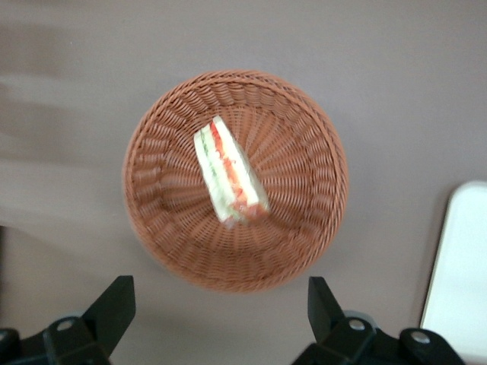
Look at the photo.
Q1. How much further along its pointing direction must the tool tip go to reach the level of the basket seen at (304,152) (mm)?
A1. 267 millimetres

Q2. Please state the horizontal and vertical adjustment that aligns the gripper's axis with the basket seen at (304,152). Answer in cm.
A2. right 9.7 centimetres and up 5.7 centimetres

